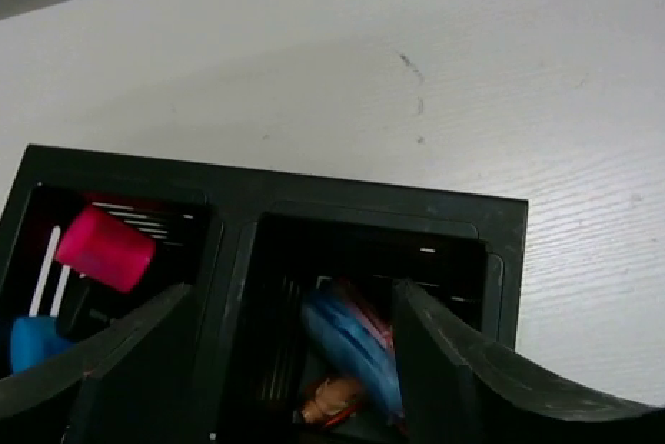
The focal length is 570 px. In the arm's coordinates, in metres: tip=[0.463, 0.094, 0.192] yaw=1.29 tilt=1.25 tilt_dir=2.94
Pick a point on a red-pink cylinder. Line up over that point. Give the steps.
Red-pink cylinder: at (99, 245)
Where the gripper would land: (351, 347)
Gap right in the picture ≈ -0.089 m
Gap up in the picture ≈ 0.035 m
Picture right, in the arm's axes = (cos(yaw), sin(yaw)) = (cos(1.29), sin(1.29)) = (0.277, 0.961)
Picture up, in the arm's axes = (-sin(yaw), cos(yaw)) = (-0.961, 0.277)
Move = gap right · picture right + gap up · picture up = -0.089 · (0.277, 0.961) + 0.035 · (-0.961, 0.277) = (-0.058, -0.076) m
Goal = tip + move = (0.463, 0.094) + (-0.058, -0.076) = (0.405, 0.018) m
Distance to move = √((-0.058)² + (-0.076)²) = 0.096 m
Lined up to begin with (within 0.02 m)? 0.096 ≥ 0.02, so no
